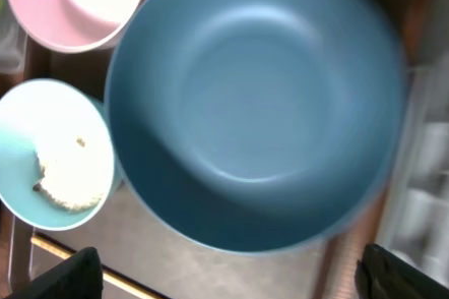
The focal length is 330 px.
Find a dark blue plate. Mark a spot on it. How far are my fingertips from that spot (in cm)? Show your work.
Where the fingertips would meet: at (223, 275), depth ≈ 9.5 cm
Dark blue plate: at (255, 87), depth ≈ 26.4 cm
Ahead = object depth - fingertip depth = 26.4 - 9.5 = 16.9 cm
Right of the fingertips ≈ 2.5 cm
Down from the fingertips ≈ -8.7 cm
Straight-line distance = sqrt(ahead^2 + right^2 + down^2) = sqrt(16.9^2 + 2.5^2 + (-8.7)^2) = 19.2 cm
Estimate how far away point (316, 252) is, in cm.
26.9
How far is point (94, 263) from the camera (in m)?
0.090
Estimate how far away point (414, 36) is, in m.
0.231
